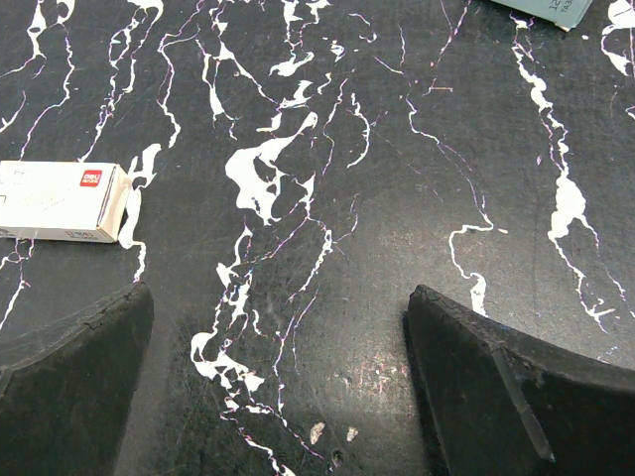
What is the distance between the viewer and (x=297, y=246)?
17.1 cm

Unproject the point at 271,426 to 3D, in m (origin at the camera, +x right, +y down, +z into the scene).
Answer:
(-0.016, 0.064, 0.144)

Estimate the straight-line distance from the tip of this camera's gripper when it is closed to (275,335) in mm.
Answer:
19

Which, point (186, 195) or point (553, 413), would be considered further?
point (186, 195)

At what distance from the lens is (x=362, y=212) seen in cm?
17.5

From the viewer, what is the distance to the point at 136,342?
128mm

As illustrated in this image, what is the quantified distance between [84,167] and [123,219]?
26mm

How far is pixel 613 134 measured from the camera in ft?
0.60

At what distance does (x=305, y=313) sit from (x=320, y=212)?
4.2cm

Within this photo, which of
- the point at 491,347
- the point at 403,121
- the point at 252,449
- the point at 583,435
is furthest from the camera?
the point at 403,121

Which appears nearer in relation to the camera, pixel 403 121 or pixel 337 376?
pixel 337 376

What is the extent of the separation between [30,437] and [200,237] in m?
0.11

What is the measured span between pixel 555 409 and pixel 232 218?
13.4 cm

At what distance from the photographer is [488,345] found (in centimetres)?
9.4

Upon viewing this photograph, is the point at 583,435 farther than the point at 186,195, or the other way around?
the point at 186,195

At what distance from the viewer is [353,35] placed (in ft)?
0.70

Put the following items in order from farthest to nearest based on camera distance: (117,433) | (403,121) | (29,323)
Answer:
(403,121), (29,323), (117,433)

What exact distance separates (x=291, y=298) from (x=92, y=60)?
16.9 cm

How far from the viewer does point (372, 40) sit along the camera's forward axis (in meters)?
0.21

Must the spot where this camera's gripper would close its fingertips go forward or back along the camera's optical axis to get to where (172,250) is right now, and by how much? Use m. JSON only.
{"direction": "forward", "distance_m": 0.024}

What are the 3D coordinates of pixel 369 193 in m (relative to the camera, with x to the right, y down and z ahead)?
(0.021, -0.018, 0.179)

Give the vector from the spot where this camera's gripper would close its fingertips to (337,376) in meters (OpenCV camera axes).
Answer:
(0.020, 0.029, 0.002)

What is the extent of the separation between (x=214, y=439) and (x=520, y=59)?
20.7 cm

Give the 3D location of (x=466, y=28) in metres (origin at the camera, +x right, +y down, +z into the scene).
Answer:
(0.072, -0.101, 0.212)

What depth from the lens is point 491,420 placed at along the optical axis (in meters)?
0.09

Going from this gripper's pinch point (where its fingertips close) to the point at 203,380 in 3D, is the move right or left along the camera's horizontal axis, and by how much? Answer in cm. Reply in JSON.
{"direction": "left", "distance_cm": 2.8}

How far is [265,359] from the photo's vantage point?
15.3 cm
